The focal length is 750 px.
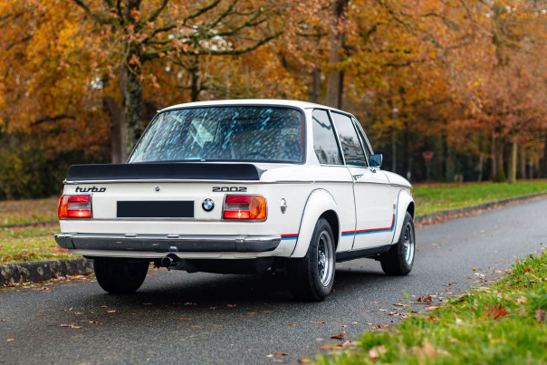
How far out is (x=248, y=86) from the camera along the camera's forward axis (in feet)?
72.2

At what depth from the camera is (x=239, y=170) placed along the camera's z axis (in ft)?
20.3

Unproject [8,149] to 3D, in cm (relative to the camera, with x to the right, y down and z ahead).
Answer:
(-1294, -159, 3645)

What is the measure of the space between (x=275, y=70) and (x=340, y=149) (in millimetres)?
17835

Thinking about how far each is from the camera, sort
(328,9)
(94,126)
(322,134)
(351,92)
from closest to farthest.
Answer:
1. (322,134)
2. (328,9)
3. (94,126)
4. (351,92)

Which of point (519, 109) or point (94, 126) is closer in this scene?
point (94, 126)

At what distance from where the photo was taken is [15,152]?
1432 inches

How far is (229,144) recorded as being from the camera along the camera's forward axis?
7266mm

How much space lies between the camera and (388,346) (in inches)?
164

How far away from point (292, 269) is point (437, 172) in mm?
65214

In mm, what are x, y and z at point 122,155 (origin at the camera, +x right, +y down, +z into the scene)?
(-5204, -937, 25783)

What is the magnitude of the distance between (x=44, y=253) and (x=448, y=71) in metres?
16.4

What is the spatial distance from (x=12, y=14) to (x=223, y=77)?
22.8 ft

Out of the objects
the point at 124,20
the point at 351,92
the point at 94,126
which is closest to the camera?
the point at 124,20

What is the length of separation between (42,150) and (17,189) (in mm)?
2244

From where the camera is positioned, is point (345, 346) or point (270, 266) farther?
point (270, 266)

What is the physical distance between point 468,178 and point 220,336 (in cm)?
7226

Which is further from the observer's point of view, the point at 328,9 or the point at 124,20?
the point at 328,9

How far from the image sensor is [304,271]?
6.72 meters

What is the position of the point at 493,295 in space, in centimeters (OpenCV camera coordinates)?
(172, 89, 587)

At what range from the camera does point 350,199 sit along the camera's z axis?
7750mm

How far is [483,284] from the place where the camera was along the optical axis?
7814 mm

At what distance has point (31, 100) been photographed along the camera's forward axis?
2605 centimetres
